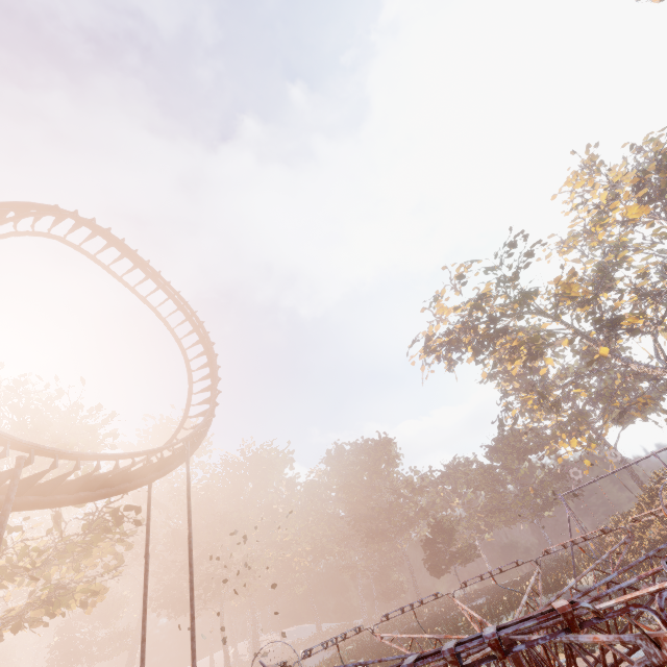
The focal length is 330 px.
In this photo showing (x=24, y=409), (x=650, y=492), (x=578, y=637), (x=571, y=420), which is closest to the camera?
(x=578, y=637)

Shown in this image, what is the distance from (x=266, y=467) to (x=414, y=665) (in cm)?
7137

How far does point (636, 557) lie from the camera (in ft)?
85.8

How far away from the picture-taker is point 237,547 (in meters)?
51.6

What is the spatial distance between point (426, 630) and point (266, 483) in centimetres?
4309

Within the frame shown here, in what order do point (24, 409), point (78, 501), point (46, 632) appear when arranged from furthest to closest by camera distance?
1. point (46, 632)
2. point (24, 409)
3. point (78, 501)

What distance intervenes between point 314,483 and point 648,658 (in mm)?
82785

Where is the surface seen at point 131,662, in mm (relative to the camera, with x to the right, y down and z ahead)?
(-28931, 47171, 47844)

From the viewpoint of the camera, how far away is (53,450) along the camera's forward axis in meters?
8.84

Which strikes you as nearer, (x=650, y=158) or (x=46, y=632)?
(x=650, y=158)

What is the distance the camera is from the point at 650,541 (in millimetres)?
27719

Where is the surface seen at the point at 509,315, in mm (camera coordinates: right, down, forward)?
(16727, -1737, 31766)

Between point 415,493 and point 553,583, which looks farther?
point 415,493

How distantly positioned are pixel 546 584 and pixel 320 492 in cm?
5813

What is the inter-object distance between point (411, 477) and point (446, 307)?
46.2 meters

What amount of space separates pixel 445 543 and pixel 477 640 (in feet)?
158

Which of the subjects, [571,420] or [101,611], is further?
[101,611]

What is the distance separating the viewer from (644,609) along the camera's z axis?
6.74 ft

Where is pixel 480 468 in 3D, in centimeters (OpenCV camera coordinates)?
(2487, 2276, 5625)

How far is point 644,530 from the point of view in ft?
97.9

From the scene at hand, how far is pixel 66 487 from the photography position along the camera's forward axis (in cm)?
1014

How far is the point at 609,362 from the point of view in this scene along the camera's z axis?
1908 inches

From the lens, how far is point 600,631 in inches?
197
